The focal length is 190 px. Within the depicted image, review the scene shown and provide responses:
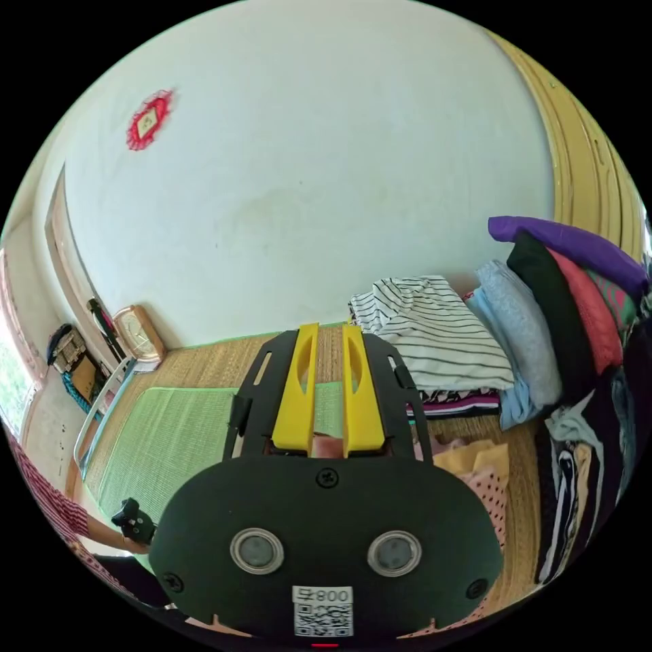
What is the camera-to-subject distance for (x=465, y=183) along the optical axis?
14.05 inches
